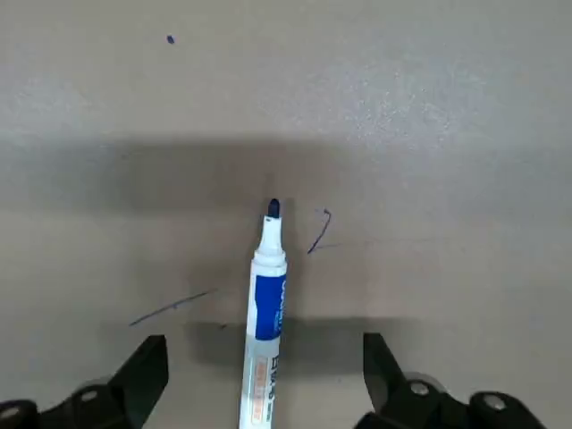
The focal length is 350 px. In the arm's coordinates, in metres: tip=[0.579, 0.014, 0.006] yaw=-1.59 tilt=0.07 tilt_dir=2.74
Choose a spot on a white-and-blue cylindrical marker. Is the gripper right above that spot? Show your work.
White-and-blue cylindrical marker: pixel (266, 331)
Going straight down, the gripper lands at: (268, 337)
Error right in the image ≈ 0.001 m
Error up in the image ≈ 0.009 m
Image right, in the arm's axes = (cos(yaw), sin(yaw)) = (cos(-1.59), sin(-1.59)) = (-0.019, -1.000)
Image up, in the arm's axes = (-sin(yaw), cos(yaw)) = (1.000, -0.019)
Move = error right × image right + error up × image up = 0.001 × (-0.019, -1.000) + 0.009 × (1.000, -0.019) = (0.009, -0.001) m
Goal = tip + move = (0.579, 0.014) + (0.009, -0.001) = (0.588, 0.013) m
Distance to move = √(0.009² + (-0.001)²) = 0.009 m
Lined up (within 0.02 m)? 0.009 < 0.02, so yes
